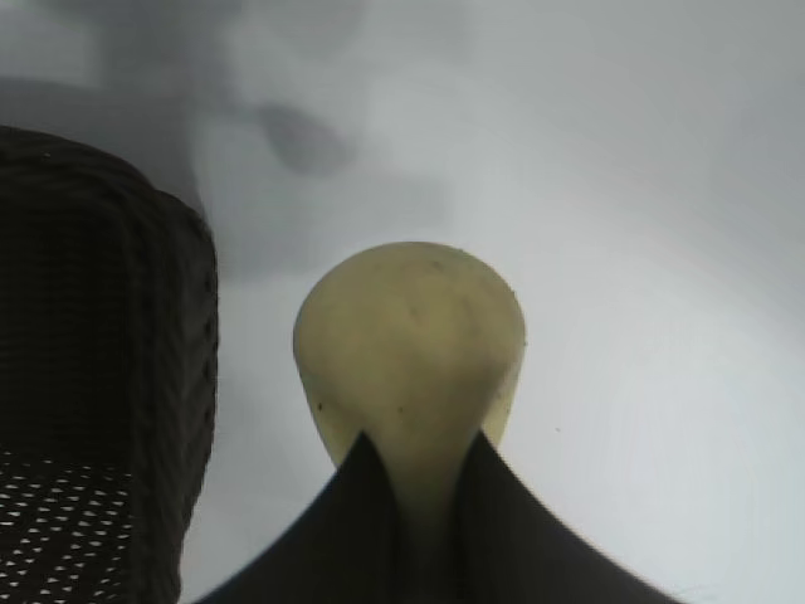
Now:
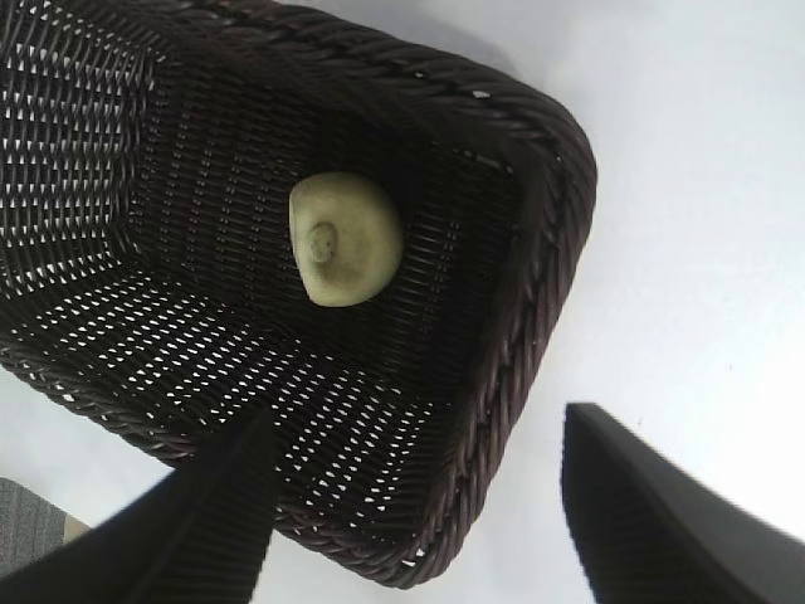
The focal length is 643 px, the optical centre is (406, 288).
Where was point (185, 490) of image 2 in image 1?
on the gripper
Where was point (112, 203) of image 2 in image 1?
out of view
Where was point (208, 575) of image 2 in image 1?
on the gripper
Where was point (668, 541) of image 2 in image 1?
on the gripper
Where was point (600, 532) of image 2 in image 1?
on the gripper
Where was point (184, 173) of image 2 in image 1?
out of view
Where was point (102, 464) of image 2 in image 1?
out of view
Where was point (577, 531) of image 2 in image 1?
on the gripper
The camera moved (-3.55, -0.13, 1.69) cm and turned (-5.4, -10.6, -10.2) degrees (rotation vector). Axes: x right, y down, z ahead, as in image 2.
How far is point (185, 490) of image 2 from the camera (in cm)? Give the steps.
Same point in image 1: it moves with the camera, so can't triangulate
Estimated depth ≈ 8.8 cm
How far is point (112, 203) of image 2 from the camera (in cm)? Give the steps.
Same point in image 1: out of view, so can't triangulate
Estimated depth ≈ 38.6 cm
